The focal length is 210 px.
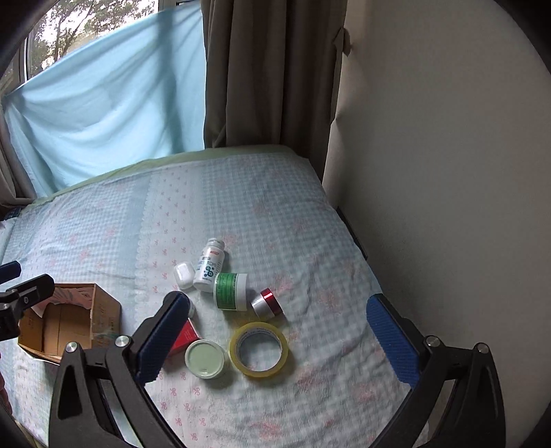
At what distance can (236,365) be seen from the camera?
28.0cm

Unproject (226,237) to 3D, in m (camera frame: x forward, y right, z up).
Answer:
(0.470, -0.111, -0.003)

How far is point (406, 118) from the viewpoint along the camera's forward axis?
382 millimetres

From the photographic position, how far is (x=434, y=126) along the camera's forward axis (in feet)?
1.023

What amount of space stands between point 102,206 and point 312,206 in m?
0.660

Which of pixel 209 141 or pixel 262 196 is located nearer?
pixel 262 196

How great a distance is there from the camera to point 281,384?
0.285m

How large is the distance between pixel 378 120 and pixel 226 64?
1.613ft

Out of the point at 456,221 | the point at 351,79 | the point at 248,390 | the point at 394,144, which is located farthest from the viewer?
the point at 351,79

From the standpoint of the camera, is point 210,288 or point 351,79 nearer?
point 210,288

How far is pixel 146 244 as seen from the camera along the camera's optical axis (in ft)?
1.451

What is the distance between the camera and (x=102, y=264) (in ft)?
1.285

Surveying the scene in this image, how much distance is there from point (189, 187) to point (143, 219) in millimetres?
162

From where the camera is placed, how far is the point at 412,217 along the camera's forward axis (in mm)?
445

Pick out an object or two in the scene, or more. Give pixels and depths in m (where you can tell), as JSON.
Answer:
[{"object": "beige wall", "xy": [447, 172], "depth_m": 0.314}, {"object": "light blue sheet", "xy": [103, 103]}, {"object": "yellow tape roll", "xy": [259, 348], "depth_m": 0.328}]

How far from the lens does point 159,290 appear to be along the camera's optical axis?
38.1 centimetres

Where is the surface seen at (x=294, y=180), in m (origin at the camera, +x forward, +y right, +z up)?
(0.612, 0.057, 0.165)

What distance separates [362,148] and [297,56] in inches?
15.45
